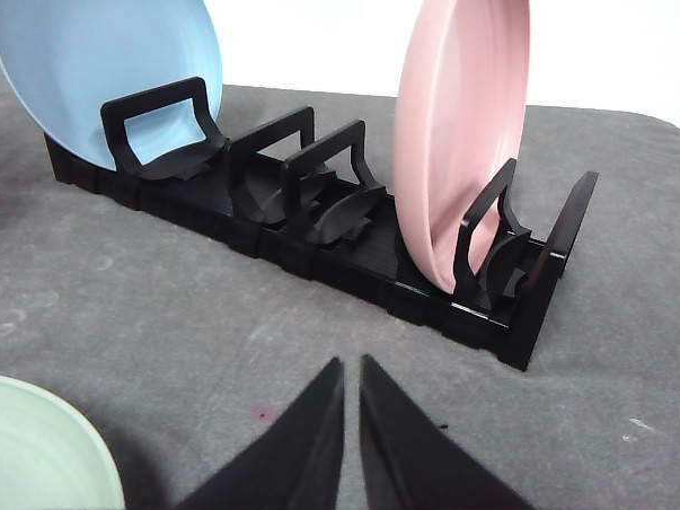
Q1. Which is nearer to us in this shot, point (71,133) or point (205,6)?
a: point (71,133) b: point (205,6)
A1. a

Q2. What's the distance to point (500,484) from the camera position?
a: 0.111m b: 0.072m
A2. b

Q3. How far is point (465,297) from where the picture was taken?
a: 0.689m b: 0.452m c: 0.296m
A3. c

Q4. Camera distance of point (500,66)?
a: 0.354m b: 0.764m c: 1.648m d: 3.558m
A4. a

